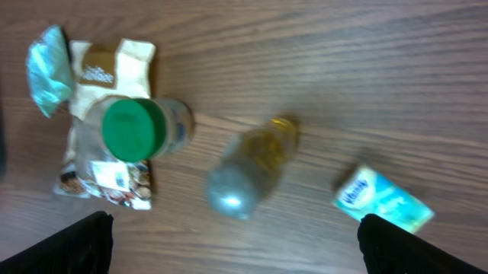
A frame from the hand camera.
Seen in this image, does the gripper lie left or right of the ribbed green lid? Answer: Right
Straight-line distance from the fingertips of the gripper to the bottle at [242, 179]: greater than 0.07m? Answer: Nope
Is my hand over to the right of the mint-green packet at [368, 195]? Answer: Nope
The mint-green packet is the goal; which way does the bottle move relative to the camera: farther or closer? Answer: Farther
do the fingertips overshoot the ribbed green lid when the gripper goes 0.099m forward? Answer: Nope
